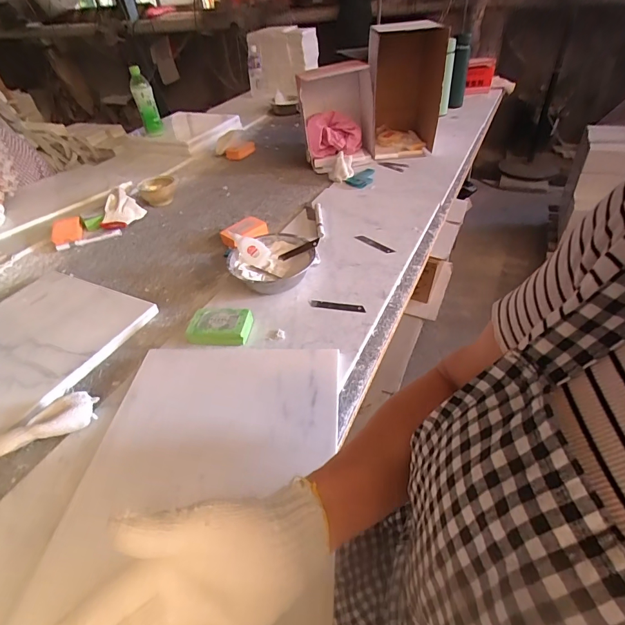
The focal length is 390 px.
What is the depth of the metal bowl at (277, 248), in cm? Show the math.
Endpoints: (227, 258), (317, 258)
True span ≈ 17.3 cm
Span in pixels = 317 − 227 = 90 px
Distance = focal length × true span ÷ span in pixels = 390 × 17.3 ÷ 90 = 75.0 cm
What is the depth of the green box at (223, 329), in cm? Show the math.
Endpoints: (187, 326), (252, 328)
True span ≈ 10.6 cm
Span in pixels = √((252 − 187)² + (328 − 326)²) = 65 px
Distance = focal length × true span ÷ span in pixels = 390 × 10.6 ÷ 65 = 63.6 cm
